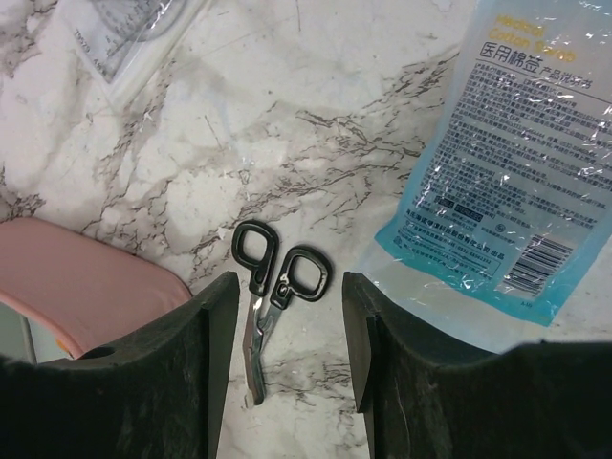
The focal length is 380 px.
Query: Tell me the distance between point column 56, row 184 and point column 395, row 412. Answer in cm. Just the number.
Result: 33.5
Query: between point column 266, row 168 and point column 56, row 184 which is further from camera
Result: point column 56, row 184
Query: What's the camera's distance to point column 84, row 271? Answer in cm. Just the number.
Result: 25.8
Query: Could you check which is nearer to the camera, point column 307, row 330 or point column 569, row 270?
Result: point column 569, row 270
